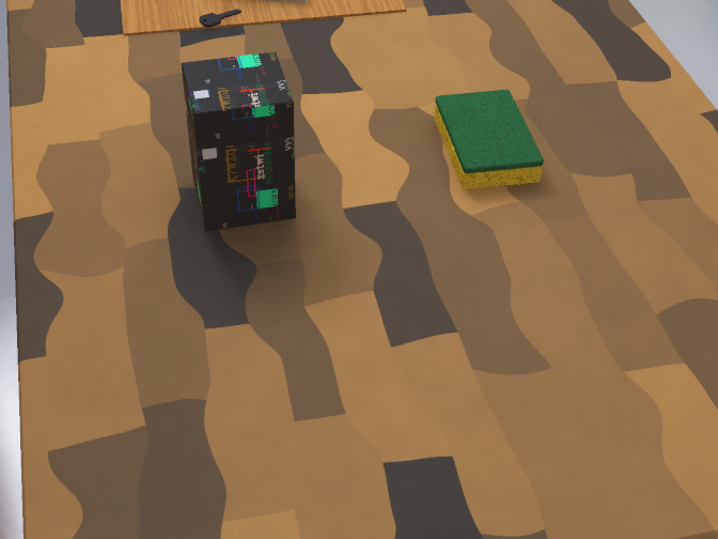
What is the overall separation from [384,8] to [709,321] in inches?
19.61

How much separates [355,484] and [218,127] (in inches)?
11.27

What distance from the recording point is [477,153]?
93.0 cm

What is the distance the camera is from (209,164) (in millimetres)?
841

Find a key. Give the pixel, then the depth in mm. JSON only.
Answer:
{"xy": [216, 18], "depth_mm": 1110}

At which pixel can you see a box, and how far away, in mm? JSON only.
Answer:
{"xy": [240, 140], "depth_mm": 833}

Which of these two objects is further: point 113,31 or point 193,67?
point 113,31

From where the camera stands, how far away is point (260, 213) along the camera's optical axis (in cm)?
88.8

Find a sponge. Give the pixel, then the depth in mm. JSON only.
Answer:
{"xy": [487, 139], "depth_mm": 945}

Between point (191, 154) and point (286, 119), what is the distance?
0.362 ft

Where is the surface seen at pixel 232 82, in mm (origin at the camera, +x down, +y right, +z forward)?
(-142, -96, 836)

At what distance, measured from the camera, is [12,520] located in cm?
143.6

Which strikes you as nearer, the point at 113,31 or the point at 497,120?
the point at 497,120

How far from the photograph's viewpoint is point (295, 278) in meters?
0.851

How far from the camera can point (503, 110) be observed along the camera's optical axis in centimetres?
97.6

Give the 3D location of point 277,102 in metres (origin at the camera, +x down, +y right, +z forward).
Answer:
(-0.125, -0.061, 0.819)

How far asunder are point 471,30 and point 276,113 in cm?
36.4

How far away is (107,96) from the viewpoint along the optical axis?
1.018 meters

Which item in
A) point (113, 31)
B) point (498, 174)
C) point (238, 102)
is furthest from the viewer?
point (113, 31)

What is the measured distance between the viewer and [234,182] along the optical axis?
33.83 inches
